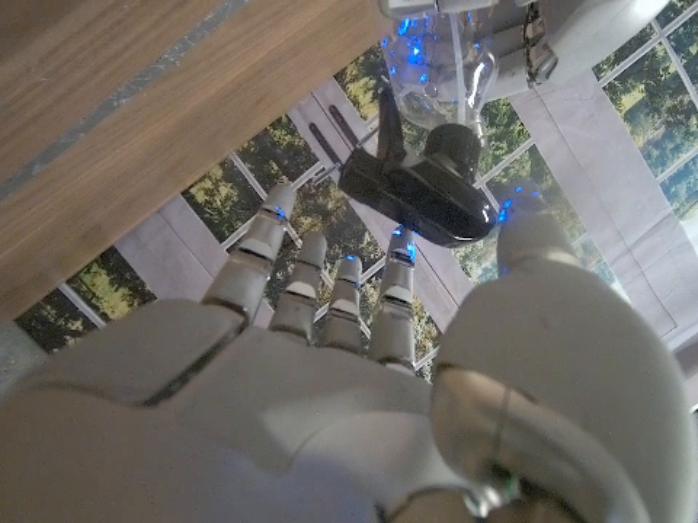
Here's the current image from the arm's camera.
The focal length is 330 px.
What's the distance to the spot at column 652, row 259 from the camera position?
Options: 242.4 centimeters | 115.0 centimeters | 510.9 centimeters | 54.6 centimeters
54.6 centimeters

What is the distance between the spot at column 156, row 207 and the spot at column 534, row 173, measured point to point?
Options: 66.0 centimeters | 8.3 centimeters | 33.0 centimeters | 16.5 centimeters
66.0 centimeters

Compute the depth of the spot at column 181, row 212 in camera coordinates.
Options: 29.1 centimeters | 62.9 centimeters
62.9 centimeters

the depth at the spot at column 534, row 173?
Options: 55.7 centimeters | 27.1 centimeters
55.7 centimeters

